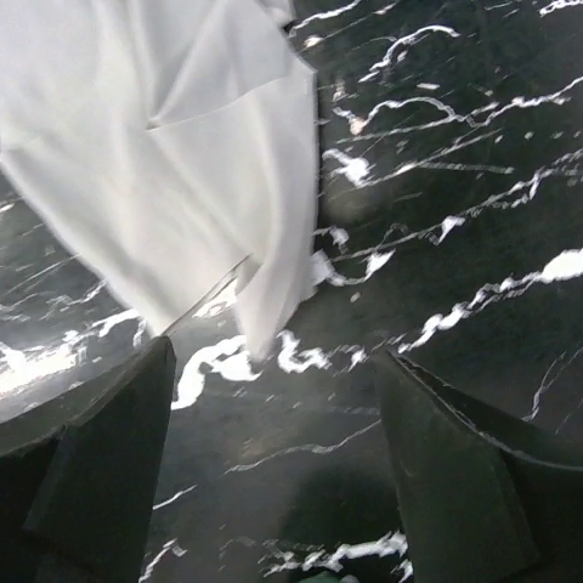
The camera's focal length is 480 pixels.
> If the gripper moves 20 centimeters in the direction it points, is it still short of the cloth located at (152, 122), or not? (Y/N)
N
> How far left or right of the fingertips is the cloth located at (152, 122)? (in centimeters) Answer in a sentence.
The lateral move that lines the hand up with the cloth located at (152, 122) is 5.4 centimeters to the left.
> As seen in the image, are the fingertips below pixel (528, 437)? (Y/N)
N.
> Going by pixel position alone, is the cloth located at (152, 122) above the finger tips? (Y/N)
Y.
